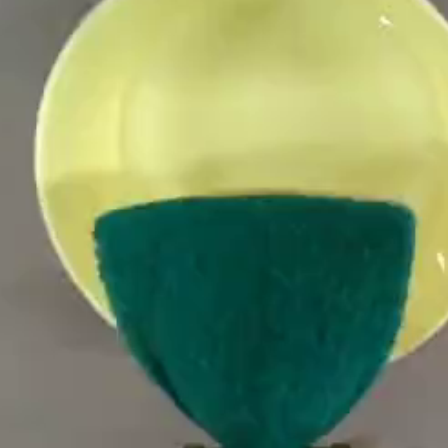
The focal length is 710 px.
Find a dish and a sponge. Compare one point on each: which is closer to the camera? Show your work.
Dish: pixel (270, 90), depth: about 20.8 cm
Sponge: pixel (255, 326), depth: about 12.6 cm
Comparison: 12.6 < 20.8
Closer: sponge
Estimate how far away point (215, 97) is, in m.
0.209
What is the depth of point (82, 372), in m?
0.261
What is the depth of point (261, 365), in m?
0.126
